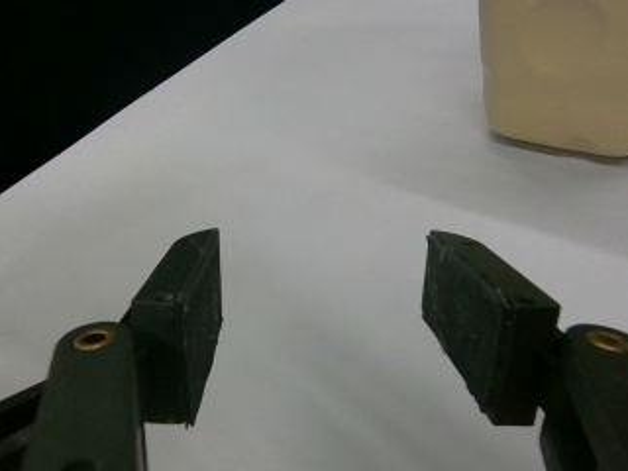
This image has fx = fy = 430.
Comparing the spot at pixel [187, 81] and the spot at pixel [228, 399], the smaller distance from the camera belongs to the spot at pixel [228, 399].
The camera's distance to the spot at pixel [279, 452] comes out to 15.4cm.
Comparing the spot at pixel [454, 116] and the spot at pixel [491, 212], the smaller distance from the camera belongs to the spot at pixel [491, 212].
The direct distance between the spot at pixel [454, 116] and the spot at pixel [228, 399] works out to 20.7cm.
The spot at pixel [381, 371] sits 16.5cm from the camera.
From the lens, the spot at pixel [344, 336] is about 18.0cm away.
